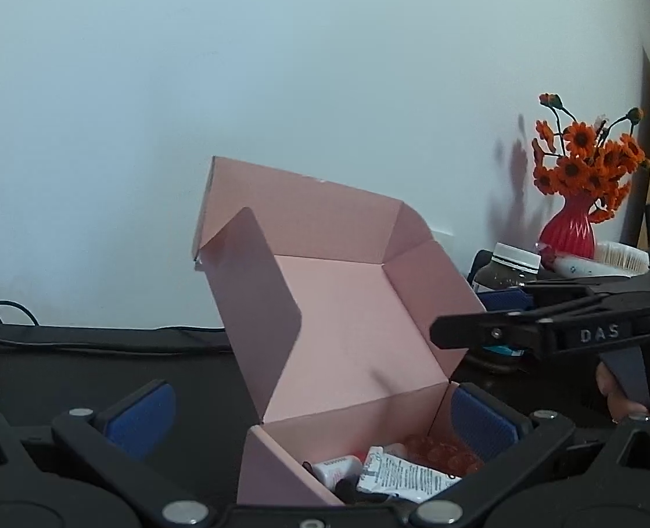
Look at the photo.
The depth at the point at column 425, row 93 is 59.4 cm.
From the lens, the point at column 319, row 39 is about 47.1 cm away.
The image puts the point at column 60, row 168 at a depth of 33.9 cm.
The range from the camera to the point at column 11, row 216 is 31.8 cm.
